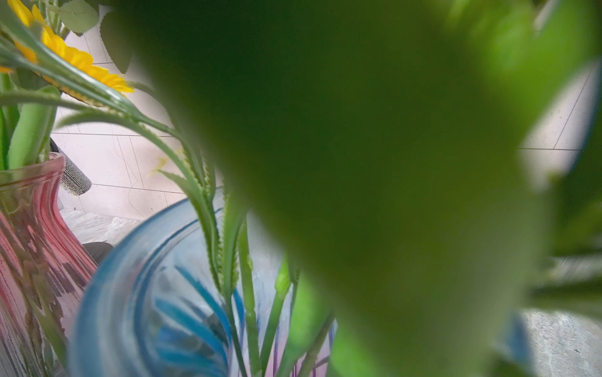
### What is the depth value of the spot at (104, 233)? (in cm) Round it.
50 centimeters.

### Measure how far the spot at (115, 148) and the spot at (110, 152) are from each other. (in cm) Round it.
2 centimeters.

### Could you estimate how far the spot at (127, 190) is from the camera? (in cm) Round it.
49 centimeters.

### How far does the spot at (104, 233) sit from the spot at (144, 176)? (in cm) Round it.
18 centimeters.

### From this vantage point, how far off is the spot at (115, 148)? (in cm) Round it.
46 centimeters.

